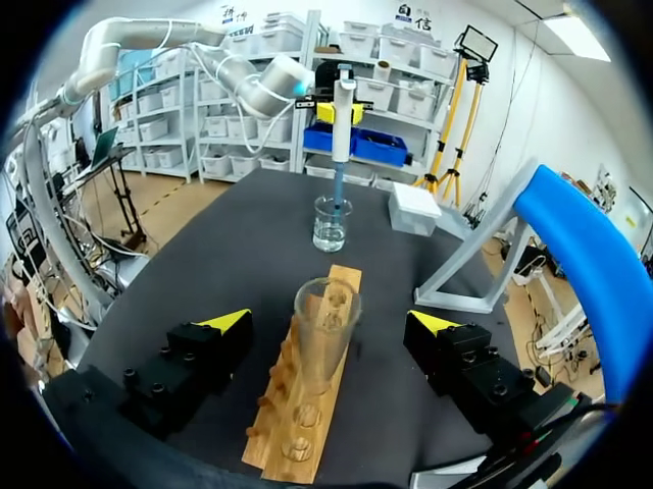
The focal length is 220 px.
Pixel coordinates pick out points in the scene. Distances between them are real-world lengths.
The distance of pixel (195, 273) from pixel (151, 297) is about 9.3 centimeters.
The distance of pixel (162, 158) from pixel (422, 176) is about 310.1 centimeters.
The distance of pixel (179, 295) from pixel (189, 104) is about 261.9 centimeters.
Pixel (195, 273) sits 30.3 centimeters from the camera.
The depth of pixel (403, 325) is 28.2 centimeters.
